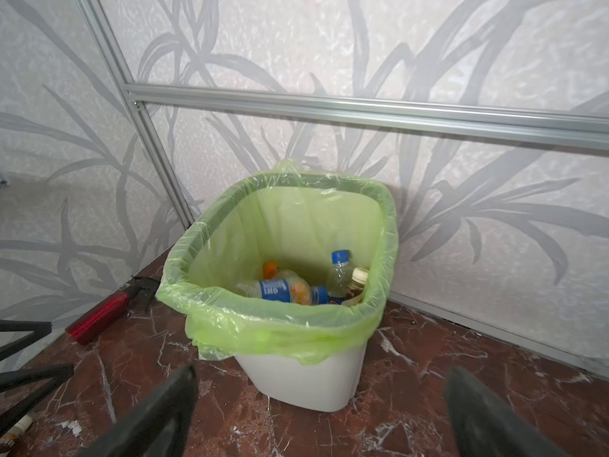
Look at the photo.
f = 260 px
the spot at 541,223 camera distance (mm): 385
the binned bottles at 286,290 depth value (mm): 413
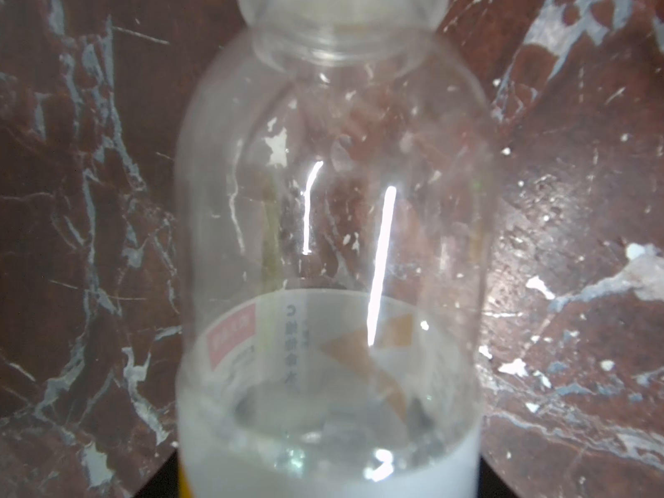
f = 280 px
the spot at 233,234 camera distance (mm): 100
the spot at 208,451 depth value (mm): 69
